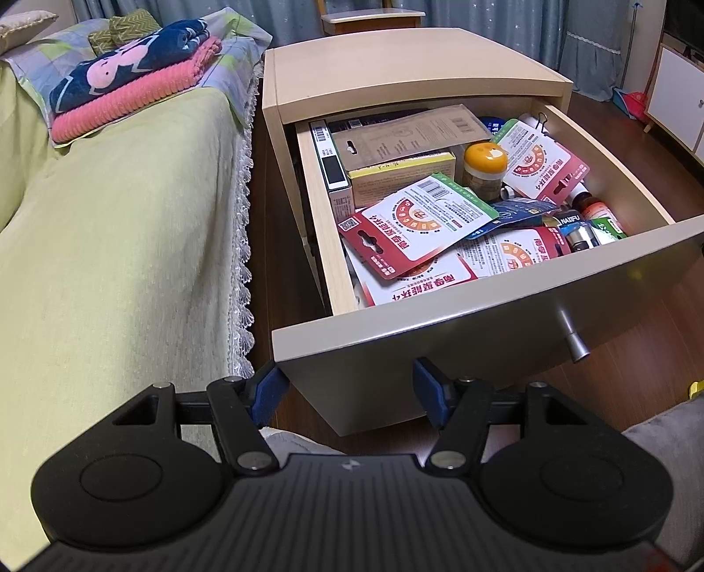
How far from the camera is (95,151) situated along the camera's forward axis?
56.0 centimetres

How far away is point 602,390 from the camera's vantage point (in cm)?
50.0

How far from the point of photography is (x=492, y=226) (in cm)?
24.2

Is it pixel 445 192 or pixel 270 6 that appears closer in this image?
pixel 445 192

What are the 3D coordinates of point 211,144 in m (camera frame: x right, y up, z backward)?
(-0.264, 0.265, -0.545)

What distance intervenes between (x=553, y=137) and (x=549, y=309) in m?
0.329

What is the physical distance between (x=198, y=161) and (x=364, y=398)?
1.582 ft

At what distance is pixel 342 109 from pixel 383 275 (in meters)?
0.216

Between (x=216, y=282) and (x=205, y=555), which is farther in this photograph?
(x=216, y=282)

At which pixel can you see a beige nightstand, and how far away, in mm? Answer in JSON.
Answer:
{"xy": [396, 66], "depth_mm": 359}

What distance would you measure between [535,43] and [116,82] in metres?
1.872

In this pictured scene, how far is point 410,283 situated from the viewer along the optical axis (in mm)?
232

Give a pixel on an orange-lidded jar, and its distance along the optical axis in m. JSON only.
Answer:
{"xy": [484, 163], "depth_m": 0.285}

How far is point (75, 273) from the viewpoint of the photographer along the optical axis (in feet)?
1.027

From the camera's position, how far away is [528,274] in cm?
13.0

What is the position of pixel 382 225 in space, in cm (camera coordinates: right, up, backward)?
(2.1, 4.8, -25.8)

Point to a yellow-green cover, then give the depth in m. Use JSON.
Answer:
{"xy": [110, 242], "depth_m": 0.336}

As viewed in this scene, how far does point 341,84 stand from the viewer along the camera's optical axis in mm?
332

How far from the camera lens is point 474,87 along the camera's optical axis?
32.7 cm

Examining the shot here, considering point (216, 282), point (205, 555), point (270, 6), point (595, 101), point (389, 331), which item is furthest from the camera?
point (595, 101)
